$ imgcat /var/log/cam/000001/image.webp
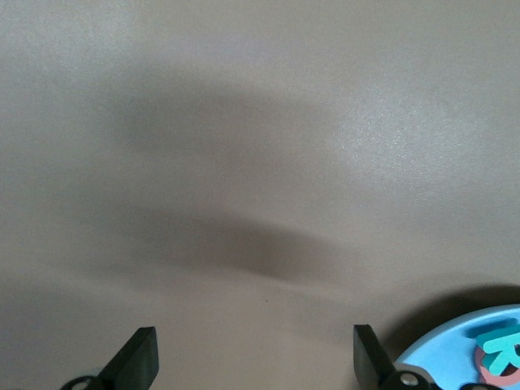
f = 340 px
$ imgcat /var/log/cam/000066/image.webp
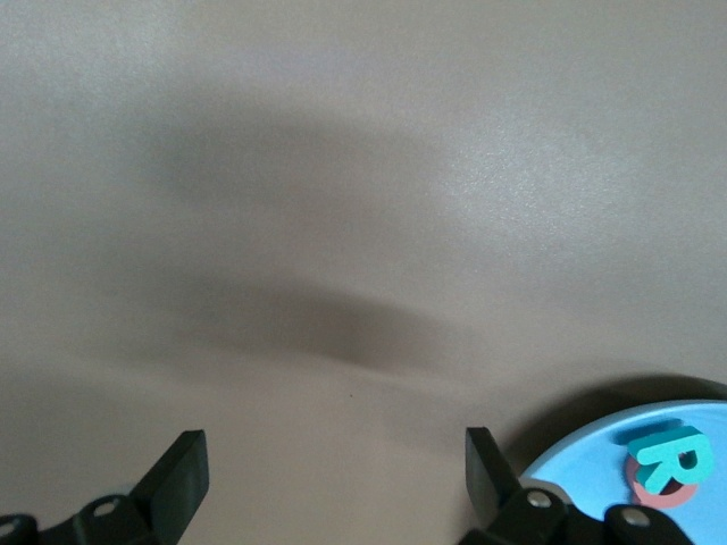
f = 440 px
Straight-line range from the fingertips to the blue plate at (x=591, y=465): 14.1 cm.
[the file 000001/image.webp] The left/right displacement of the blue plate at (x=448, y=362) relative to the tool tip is 12.6 cm to the right.
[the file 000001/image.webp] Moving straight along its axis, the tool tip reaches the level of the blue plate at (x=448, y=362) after 5.2 cm.
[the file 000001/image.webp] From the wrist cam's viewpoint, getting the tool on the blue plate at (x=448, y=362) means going down.
